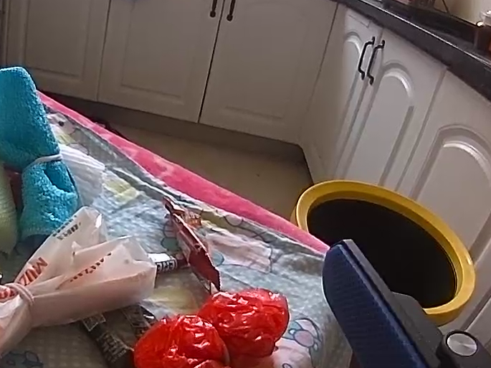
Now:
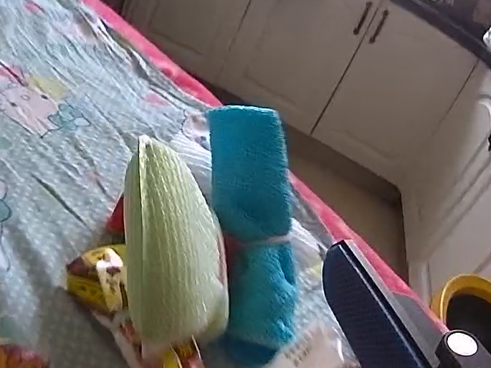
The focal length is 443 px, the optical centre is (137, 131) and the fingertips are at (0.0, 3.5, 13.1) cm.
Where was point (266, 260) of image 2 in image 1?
[32, 172]
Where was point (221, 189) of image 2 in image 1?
out of view
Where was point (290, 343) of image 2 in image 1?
[59, 228]
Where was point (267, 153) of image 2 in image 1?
[18, 97]
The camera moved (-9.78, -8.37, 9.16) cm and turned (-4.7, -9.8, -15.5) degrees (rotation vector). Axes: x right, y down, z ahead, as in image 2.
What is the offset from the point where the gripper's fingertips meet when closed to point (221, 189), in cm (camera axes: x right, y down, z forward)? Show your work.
In image 1: out of view, so can't triangulate
Depth by eye ≈ 25.9 cm
Right of the camera = (x − centre x) × depth ÷ focal length = (221 − 137) × 25.9 ÷ 443 = 4.9 cm
Down from the camera = (y − centre y) × depth ÷ focal length = (189 − 131) × 25.9 ÷ 443 = 3.4 cm
Offset = (right, down, depth) − fingertips = (4.9, 3.4, 25.9) − (0.0, 3.5, 13.1) = (4.9, -0.1, 12.8) cm
Between the fingers? no
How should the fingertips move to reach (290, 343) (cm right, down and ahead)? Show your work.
In image 1: (59, 228)
Lens distortion: too large to triangulate
Depth by eye ≈ 21.1 cm
Right of the camera ≈ 8.4 cm
Down from the camera ≈ 11.6 cm
Offset = (right, down, depth) − fingertips = (8.4, 11.6, 21.1) − (0.0, 3.5, 13.1) = (8.4, 8.1, 8.0) cm
Between the fingers? no
